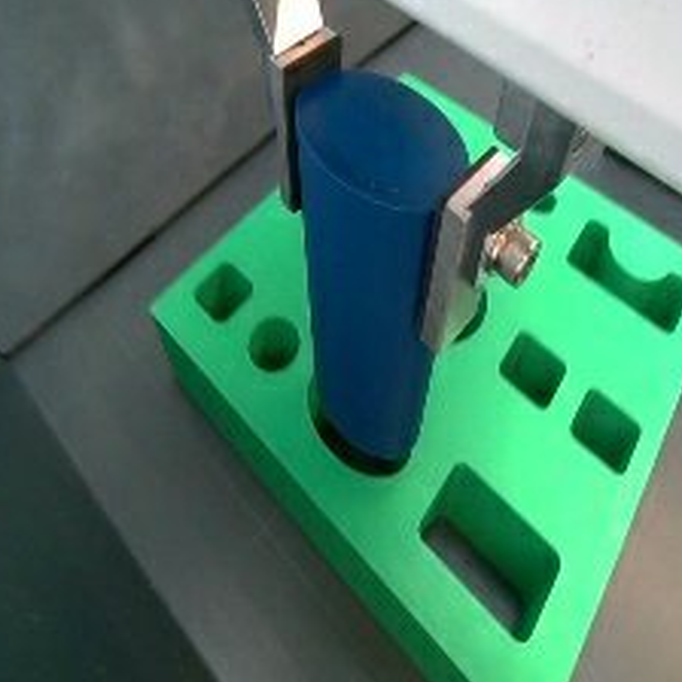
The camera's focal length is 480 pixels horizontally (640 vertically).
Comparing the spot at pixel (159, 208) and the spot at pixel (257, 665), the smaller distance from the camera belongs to the spot at pixel (257, 665).
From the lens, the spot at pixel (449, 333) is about 14 centimetres away.
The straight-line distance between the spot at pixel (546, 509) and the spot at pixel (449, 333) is 11 centimetres.
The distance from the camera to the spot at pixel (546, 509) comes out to 21 centimetres.
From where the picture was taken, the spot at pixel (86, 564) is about 20 centimetres away.
